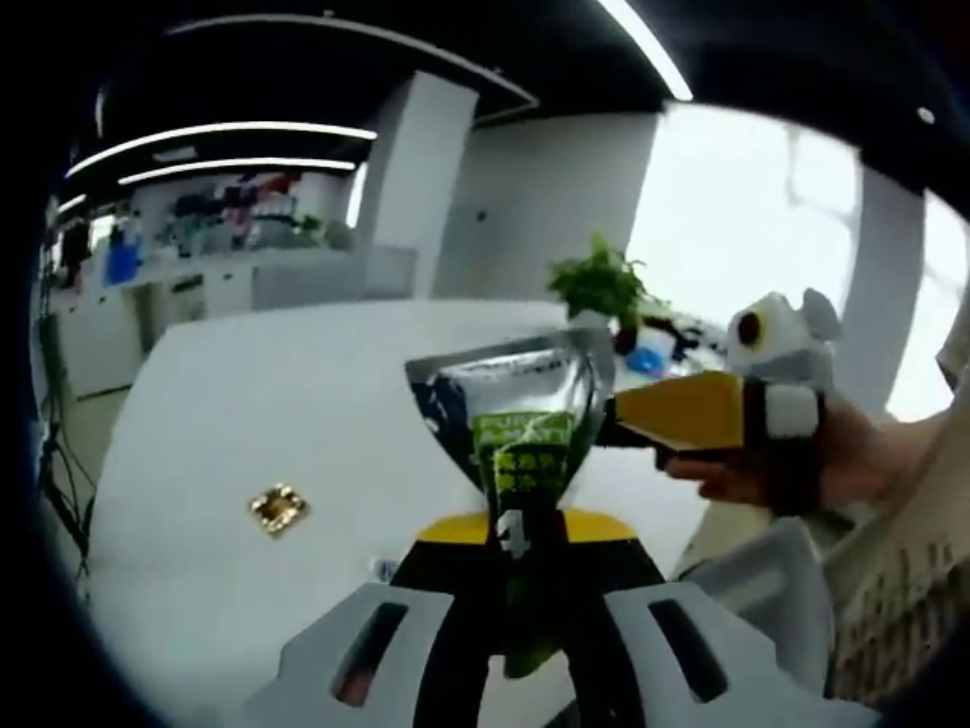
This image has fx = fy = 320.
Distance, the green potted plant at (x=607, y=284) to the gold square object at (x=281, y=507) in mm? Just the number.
1028

